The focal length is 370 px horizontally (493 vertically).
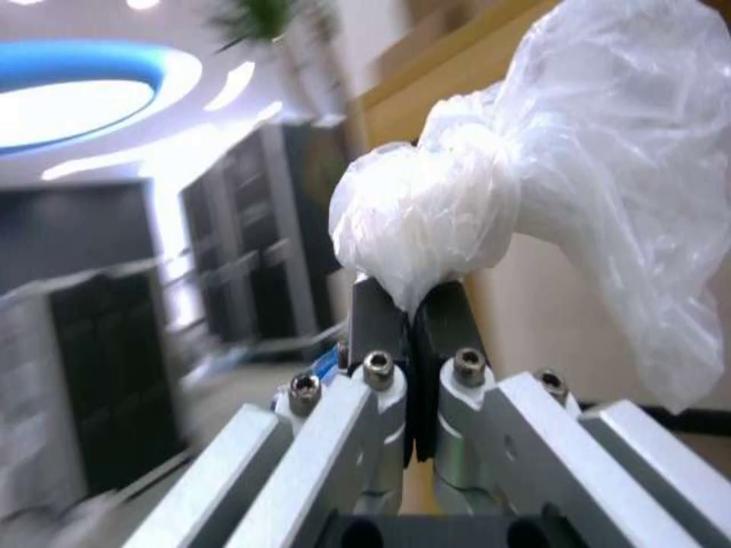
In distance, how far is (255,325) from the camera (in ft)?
9.155

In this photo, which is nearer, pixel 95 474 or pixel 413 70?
pixel 413 70

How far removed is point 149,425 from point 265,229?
1.273 m

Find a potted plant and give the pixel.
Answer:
[266, 23]

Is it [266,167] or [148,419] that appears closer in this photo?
[148,419]

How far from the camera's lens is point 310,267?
2492 millimetres

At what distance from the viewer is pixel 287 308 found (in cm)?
257.6

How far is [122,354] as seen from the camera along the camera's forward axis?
151.1cm

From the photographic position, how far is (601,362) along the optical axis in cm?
109.8

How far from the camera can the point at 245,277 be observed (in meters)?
2.806

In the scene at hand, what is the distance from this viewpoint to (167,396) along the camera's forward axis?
5.331 feet

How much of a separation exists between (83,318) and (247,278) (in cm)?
139.7

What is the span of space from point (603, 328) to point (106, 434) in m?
1.821

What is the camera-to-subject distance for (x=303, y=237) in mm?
2497

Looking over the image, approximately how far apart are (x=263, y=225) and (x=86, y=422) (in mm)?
1413

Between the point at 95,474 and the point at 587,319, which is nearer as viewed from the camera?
the point at 587,319

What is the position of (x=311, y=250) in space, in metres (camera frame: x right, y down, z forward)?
(-0.387, -0.117, 2.510)

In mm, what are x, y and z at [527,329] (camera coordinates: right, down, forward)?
(537, 142, 1237)
